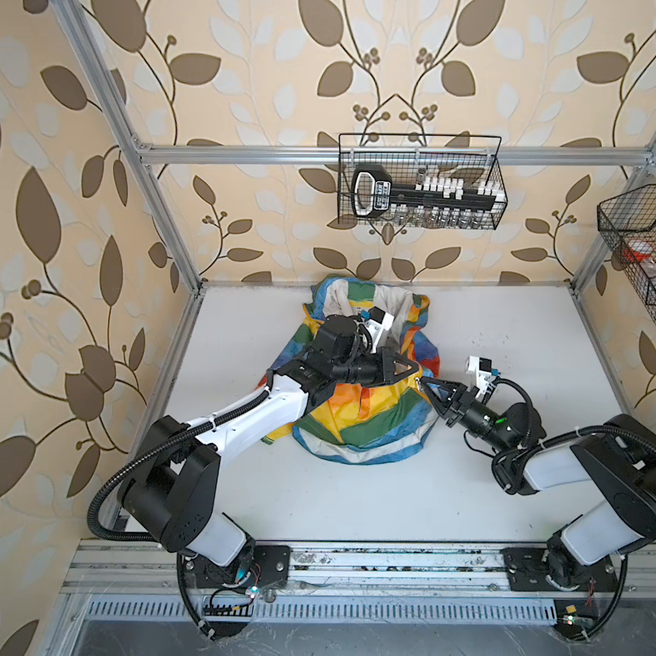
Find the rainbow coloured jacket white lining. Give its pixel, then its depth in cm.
(392, 422), 92.4 cm
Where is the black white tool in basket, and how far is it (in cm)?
(373, 191), 84.4 cm
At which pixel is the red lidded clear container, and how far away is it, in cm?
(640, 250), 81.9 cm
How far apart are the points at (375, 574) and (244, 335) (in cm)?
66.4
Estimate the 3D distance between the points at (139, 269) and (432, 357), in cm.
77.2
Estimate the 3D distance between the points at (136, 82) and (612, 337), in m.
1.32
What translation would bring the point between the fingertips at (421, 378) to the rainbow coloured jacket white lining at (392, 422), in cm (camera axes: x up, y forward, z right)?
-11.8, 13.2, -4.7
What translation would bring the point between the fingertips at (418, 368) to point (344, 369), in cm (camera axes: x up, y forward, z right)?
0.9, -9.0, -14.0
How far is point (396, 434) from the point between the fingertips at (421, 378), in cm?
18.5
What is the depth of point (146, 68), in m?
0.81
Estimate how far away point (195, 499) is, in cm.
43.7
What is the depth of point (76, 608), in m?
0.72
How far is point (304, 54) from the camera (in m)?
0.78
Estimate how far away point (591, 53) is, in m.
0.78
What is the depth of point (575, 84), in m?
0.82
